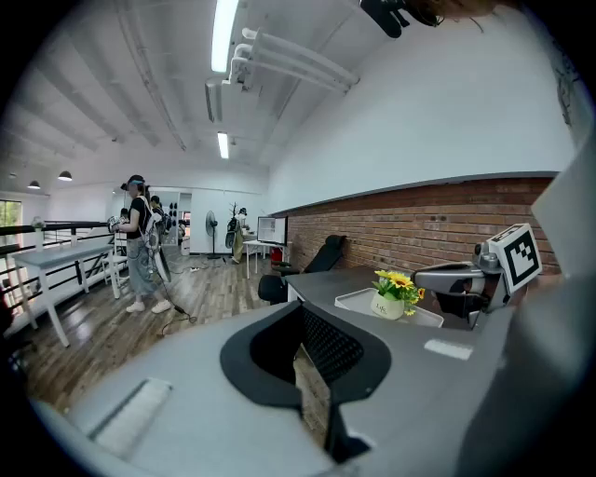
Query: Compared with the tray @ [350, 299], is the point at [186, 135] closer to the camera?
Result: No.
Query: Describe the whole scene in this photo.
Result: This is a wide-angle view of a large indoor workspace with a wood-look floor, white upper walls and a stretch of brick. A few people are standing in the background near tables and equipment, and a dark table with a flower arrangement is on the right. Long lights hang from the white ceiling.
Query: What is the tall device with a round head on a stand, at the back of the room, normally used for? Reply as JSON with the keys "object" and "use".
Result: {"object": "standing fan", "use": "blowing air to cool people or a room"}
Query: If I'm looking through this camera, how far away is the pot @ [388, 305]? Roughly is fine.
Result: 0.4 m.
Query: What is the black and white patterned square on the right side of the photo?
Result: It is a printed square marker, like the kind used for camera tracking.
Query: From the pot @ [388, 305], how far is the point at [295, 238]? Roughly is fine.
Result: 2.3 m.
